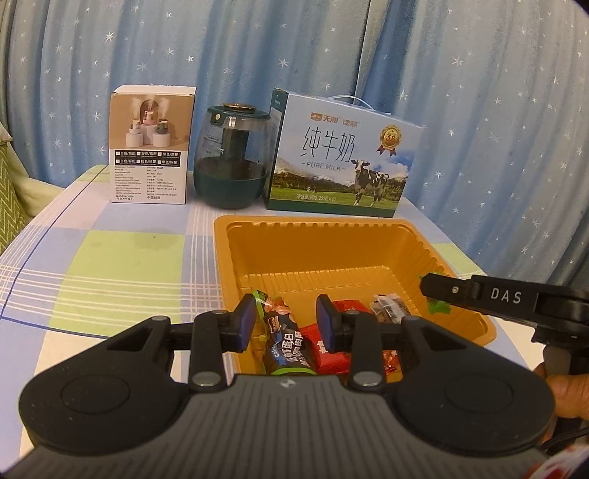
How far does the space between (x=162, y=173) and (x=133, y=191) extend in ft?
0.198

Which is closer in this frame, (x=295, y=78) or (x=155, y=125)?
(x=155, y=125)

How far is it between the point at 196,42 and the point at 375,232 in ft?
2.126

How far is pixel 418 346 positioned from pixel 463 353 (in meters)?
0.015

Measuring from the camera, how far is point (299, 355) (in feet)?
0.697

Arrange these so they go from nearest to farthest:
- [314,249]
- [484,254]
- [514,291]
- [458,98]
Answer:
[514,291], [314,249], [458,98], [484,254]

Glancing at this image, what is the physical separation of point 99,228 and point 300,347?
0.320 metres

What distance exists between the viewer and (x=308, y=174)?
46.2cm

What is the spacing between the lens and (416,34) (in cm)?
47.9

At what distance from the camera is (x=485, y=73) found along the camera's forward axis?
52.0 centimetres

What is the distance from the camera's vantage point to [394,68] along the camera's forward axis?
0.573 metres

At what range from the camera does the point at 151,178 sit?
397mm

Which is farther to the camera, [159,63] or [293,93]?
[159,63]

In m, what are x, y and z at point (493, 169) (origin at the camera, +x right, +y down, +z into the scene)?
(0.635, -0.197, 0.655)

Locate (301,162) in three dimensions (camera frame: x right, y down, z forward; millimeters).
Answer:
(24, -118, 448)

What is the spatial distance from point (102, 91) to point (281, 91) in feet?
2.065

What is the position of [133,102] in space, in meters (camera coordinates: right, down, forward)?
(-0.226, -0.192, 0.326)

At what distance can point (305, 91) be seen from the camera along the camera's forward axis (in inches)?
22.61

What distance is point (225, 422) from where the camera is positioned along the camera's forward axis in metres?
0.045

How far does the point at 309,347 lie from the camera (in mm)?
227

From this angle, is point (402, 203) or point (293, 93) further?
point (402, 203)

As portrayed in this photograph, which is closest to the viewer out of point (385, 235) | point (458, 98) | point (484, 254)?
point (385, 235)
